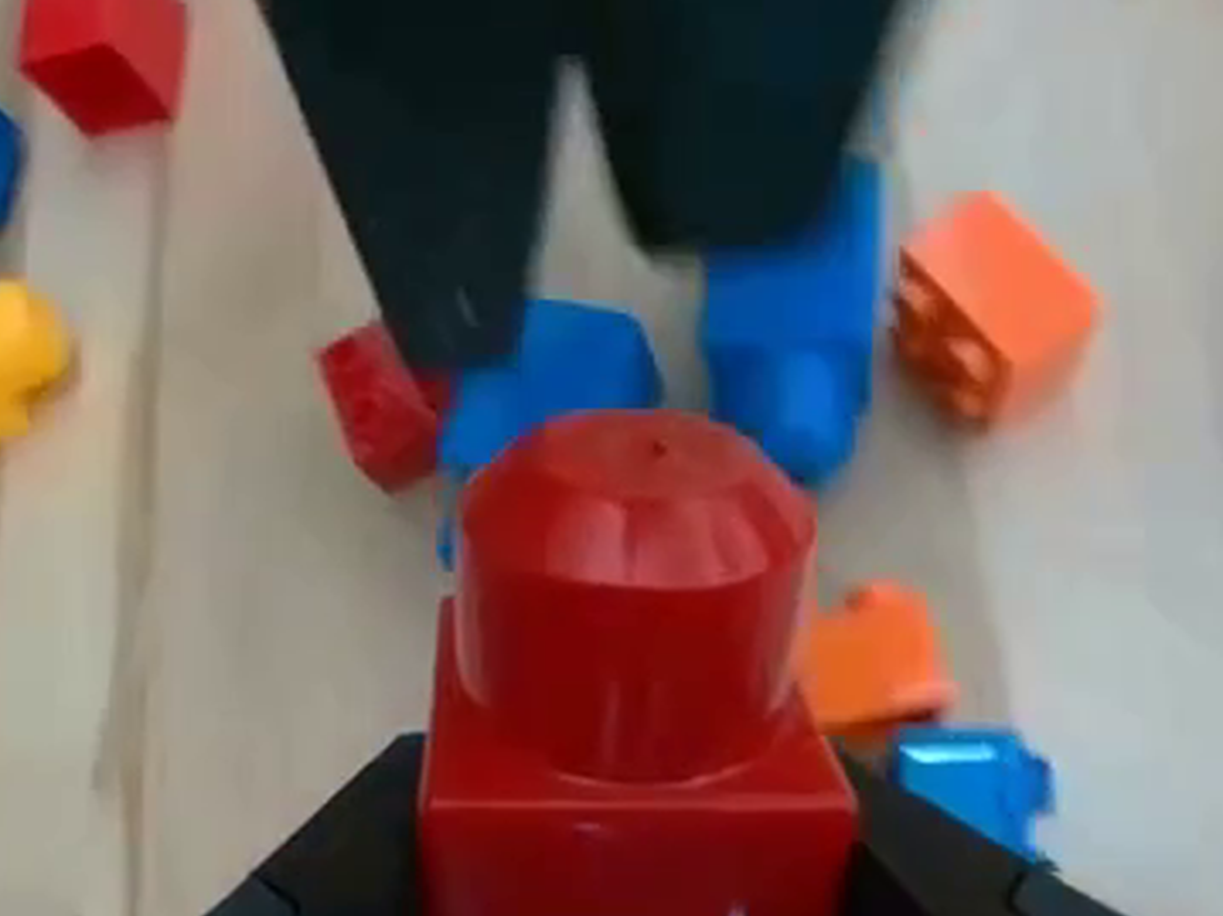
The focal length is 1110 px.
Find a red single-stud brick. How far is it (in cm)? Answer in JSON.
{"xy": [635, 774], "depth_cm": 8.0}
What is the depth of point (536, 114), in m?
0.114
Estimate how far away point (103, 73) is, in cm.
29.4
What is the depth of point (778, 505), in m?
0.079
